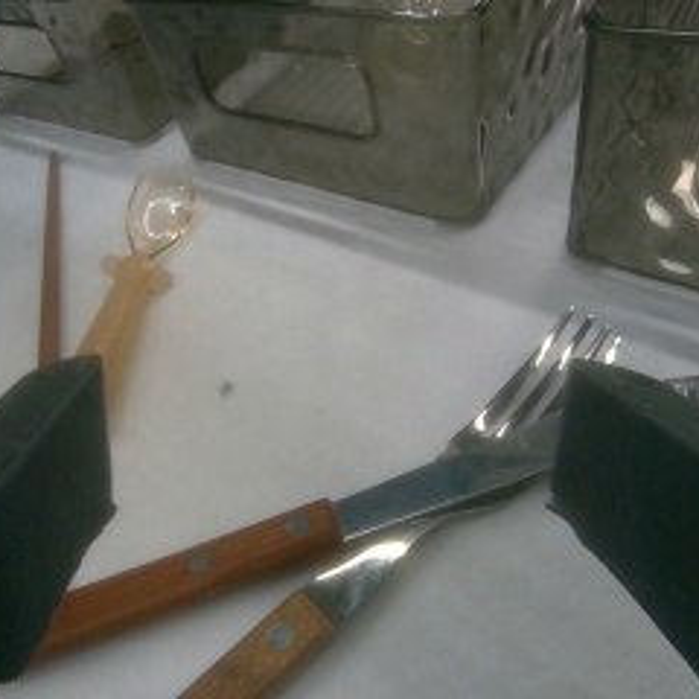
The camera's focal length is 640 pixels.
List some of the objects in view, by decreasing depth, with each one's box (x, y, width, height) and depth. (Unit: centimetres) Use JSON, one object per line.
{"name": "brown wooden chopstick", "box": [38, 151, 23, 216], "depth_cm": 27.8}
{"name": "transparent gray plastic basket", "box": [131, 0, 451, 221], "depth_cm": 19.7}

